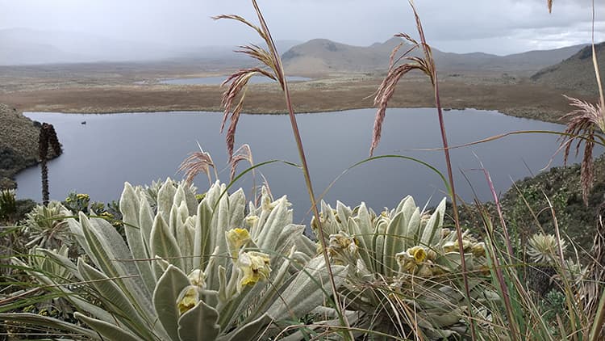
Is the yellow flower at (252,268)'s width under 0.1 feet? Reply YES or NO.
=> NO.
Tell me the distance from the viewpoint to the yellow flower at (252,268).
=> 4.9 feet.
